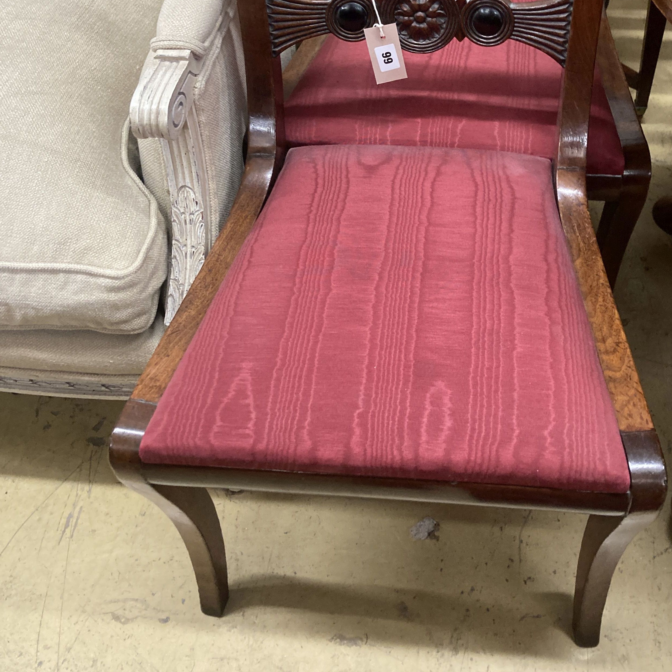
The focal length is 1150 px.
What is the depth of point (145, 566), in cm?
142.9
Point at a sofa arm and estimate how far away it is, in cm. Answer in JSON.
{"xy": [182, 108], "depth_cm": 119.9}
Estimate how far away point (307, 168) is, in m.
1.328
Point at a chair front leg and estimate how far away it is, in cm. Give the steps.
Location: (175, 507)
Endpoints: (121, 414), (227, 600)
Apparent size = √((227 − 121)² + (600 − 414)²) = 214 px
Real size ≈ 22.6 cm
Depth = focal length × real size ÷ apparent size = 1150 × 22.6 ÷ 214 = 121.4 cm
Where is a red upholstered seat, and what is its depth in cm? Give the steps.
Location: (400, 331)
Endpoints: (188, 349), (585, 323)
Apparent size = √((585 − 188)² + (349 − 323)²) = 398 px
Real size ≈ 39.0 cm
Depth = focal length × real size ÷ apparent size = 1150 × 39.0 ÷ 398 = 112.7 cm
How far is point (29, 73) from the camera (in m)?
1.372
